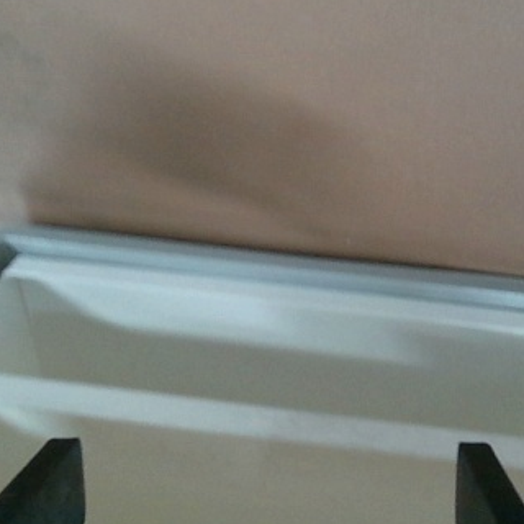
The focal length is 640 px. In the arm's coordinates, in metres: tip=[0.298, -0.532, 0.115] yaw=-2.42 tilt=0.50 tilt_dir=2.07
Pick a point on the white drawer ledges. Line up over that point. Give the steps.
White drawer ledges: at (272, 413)
Where the gripper would land: (319, 224)
Gap right in the picture ~ -0.007 m
Gap up in the picture ~ -0.022 m
Picture right, in the arm's axes = (cos(yaw), sin(yaw)) = (cos(-2.42), sin(-2.42)) = (-0.751, -0.661)
Picture up, in the arm's axes = (-sin(yaw), cos(yaw)) = (0.661, -0.751)
Move = gap right * picture right + gap up * picture up = -0.007 * (-0.751, -0.661) + (-0.022) * (0.661, -0.751) = (-0.009, 0.021) m
Goal = tip + move = (0.298, -0.532) + (-0.009, 0.021) = (0.289, -0.511) m
Length of the move = sqrt((-0.009)**2 + 0.021**2) = 0.023 m
Lined up before moving (within 0.02 m)? 0.023 >= 0.02, so no
